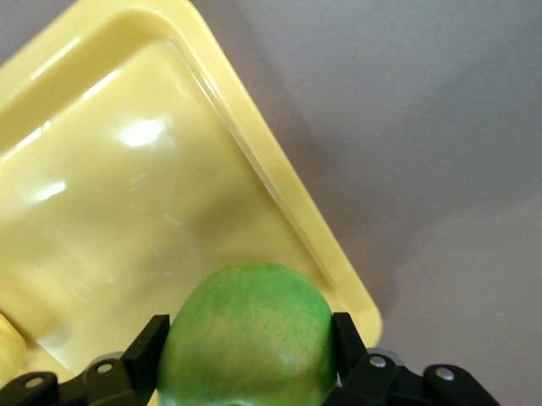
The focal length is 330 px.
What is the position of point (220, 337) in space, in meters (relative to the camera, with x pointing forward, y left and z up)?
(0.117, 0.019, -0.048)

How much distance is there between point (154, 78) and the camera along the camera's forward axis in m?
0.184

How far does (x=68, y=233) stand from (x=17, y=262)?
5.3 centimetres

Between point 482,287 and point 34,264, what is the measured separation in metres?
0.330

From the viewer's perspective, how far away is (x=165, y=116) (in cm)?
19.3

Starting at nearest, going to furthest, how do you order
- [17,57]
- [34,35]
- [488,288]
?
[17,57] < [34,35] < [488,288]

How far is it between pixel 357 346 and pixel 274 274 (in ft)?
0.142

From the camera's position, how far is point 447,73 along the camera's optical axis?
0.180m

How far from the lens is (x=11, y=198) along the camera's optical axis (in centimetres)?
22.0

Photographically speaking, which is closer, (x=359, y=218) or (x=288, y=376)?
(x=288, y=376)

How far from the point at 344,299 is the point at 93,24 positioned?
0.203 m

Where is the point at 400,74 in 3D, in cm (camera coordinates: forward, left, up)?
(18.1, -7.1, 7.3)

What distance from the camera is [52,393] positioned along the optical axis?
0.099 metres

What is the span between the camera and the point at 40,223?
0.228 m

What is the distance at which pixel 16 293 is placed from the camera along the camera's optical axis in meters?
0.256

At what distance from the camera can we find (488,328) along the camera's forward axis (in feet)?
0.812

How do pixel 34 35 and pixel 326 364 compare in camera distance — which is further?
pixel 34 35

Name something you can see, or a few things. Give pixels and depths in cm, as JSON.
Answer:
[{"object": "apple", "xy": [246, 339], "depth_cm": 11.6}, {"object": "tray floor", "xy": [127, 211], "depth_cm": 22.0}]
